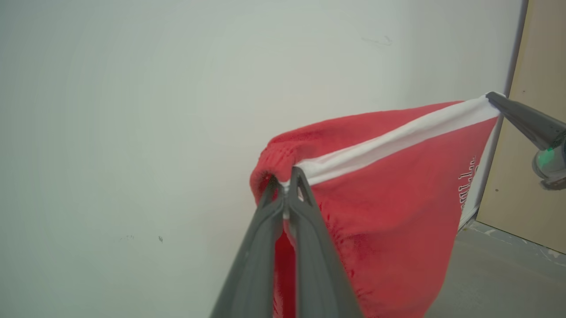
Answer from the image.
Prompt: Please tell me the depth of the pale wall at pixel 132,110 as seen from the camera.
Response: Depth: 242 mm.

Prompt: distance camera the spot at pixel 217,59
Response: Somewhere near 283 mm.

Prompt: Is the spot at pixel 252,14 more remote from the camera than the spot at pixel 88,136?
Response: Yes.

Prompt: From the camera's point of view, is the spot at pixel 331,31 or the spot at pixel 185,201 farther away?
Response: My answer is the spot at pixel 331,31.

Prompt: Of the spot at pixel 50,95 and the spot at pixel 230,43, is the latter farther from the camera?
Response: Yes.

